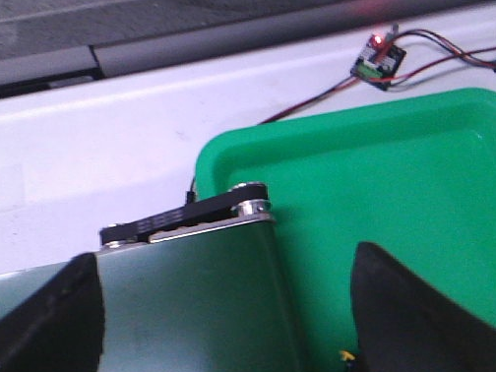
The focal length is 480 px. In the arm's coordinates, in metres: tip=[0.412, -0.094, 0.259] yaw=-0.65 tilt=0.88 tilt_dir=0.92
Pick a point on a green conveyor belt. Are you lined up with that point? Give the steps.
Green conveyor belt: at (195, 311)
Going straight down, the gripper lands at: (236, 367)
Offset right in the picture ≈ -0.022 m
Offset up in the picture ≈ 0.029 m
Picture right, in the arm's axes = (cos(yaw), sin(yaw)) = (cos(-0.65), sin(-0.65)) = (0.796, -0.605)
Picture up, in the arm's axes = (-sin(yaw), cos(yaw)) = (0.605, 0.796)
Move = offset right · picture right + offset up · picture up = -0.022 · (0.796, -0.605) + 0.029 · (0.605, 0.796) = (0.000, 0.036) m
Target = tip + move = (0.412, -0.094) + (0.000, 0.036) = (0.412, -0.058) m
Distance to move = √(0.000² + 0.036²) = 0.036 m
Lined up (within 0.02 m)? 0.036 ≥ 0.02, so no
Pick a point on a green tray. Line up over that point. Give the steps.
Green tray: at (443, 175)
Going straight down, the gripper lands at: (236, 367)
Offset right in the picture ≈ 0.165 m
Offset up in the picture ≈ 0.141 m
Picture right, in the arm's axes = (cos(yaw), sin(yaw)) = (cos(-0.65), sin(-0.65)) = (0.796, -0.605)
Picture up, in the arm's axes = (-sin(yaw), cos(yaw)) = (0.605, 0.796)
Move = offset right · picture right + offset up · picture up = 0.165 · (0.796, -0.605) + 0.141 · (0.605, 0.796) = (0.217, 0.012) m
Target = tip + move = (0.412, -0.094) + (0.217, 0.012) = (0.629, -0.082) m
Distance to move = √(0.217² + 0.012²) = 0.217 m
Lined up before moving (within 0.02 m)? 0.217 ≥ 0.02, so no
